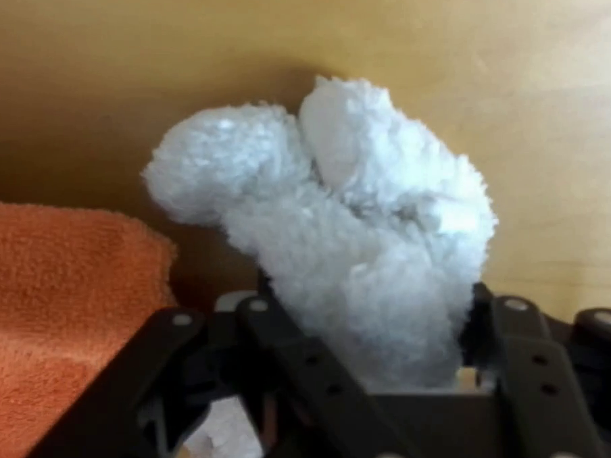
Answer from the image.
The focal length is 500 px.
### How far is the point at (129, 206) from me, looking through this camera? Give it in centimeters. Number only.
18.0

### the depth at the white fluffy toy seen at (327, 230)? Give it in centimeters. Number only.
13.3

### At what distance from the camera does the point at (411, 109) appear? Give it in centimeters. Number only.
16.1

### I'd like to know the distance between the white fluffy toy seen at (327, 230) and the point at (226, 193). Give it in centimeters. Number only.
3.2

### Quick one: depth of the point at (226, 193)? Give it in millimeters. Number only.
143

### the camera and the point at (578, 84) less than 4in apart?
no

